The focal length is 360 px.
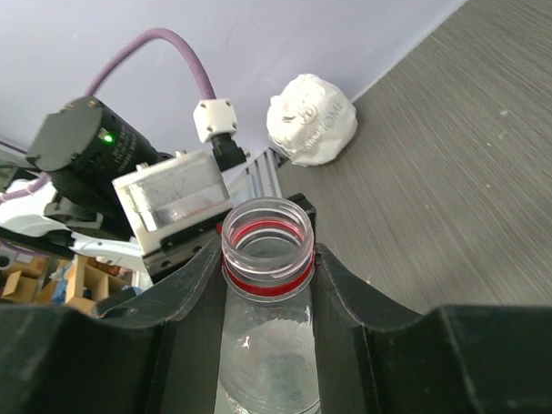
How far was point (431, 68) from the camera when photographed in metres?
0.54

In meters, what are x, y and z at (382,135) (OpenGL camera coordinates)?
(0.166, 0.112, -0.555)

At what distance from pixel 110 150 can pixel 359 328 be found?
0.666 feet

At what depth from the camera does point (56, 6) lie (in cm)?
52.3

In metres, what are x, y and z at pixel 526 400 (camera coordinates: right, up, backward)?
(0.020, -0.016, -0.029)

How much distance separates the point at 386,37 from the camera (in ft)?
2.07

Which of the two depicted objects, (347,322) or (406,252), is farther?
(406,252)

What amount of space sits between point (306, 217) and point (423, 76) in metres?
0.51

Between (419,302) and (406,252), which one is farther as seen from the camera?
(406,252)

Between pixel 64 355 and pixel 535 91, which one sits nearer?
pixel 64 355

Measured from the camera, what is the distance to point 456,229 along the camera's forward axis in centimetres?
41.4

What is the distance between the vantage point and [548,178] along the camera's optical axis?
1.197 ft

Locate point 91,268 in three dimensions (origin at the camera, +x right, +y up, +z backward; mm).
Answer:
(-1502, -503, -2882)

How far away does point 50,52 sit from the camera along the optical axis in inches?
22.36

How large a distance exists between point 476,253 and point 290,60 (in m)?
0.45

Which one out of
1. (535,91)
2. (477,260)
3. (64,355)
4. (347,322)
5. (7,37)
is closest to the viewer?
(64,355)

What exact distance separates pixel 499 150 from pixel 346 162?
0.23 metres

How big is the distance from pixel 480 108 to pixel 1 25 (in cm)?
69.7

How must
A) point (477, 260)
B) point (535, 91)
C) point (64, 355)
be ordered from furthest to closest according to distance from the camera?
point (535, 91) → point (477, 260) → point (64, 355)

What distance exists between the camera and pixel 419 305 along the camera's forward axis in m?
0.41

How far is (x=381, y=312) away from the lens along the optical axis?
7.5 cm

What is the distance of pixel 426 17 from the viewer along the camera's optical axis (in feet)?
2.02

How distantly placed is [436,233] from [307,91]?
0.30 m
